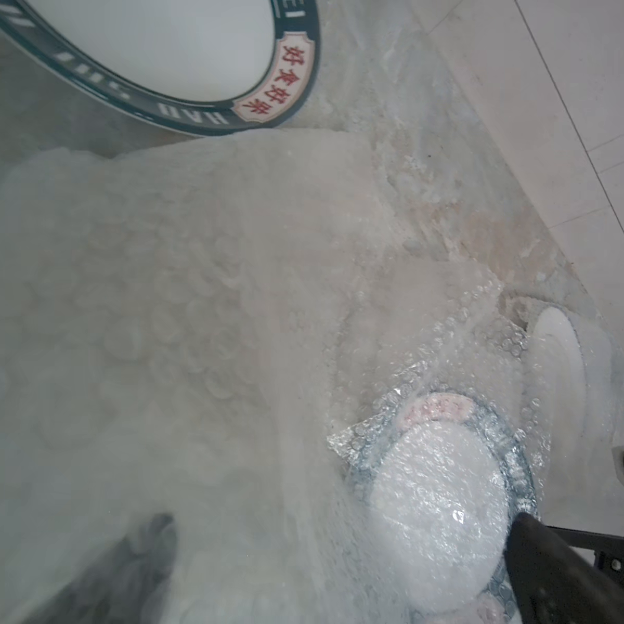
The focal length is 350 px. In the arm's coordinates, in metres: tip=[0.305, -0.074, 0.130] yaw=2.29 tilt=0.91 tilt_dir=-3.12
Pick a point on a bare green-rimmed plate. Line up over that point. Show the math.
Bare green-rimmed plate: at (156, 48)
Where the gripper would land: (209, 455)
Gap right in the picture ≈ -0.042 m
Gap up in the picture ≈ 0.198 m
Picture right, in the arm's axes = (cos(yaw), sin(yaw)) = (cos(2.29), sin(2.29)) = (-0.659, 0.752)
Picture up, in the arm's axes = (-sin(yaw), cos(yaw)) = (-0.752, -0.659)
Move = gap right × picture right + gap up × picture up = -0.042 × (-0.659, 0.752) + 0.198 × (-0.752, -0.659) = (-0.121, -0.162) m
New position = tip + move = (0.305, -0.074) + (-0.121, -0.162) = (0.184, -0.236) m
Distance to move = √((-0.121)² + (-0.162)²) = 0.202 m
Lined up before the move (within 0.02 m)? 0.202 ≥ 0.02, so no
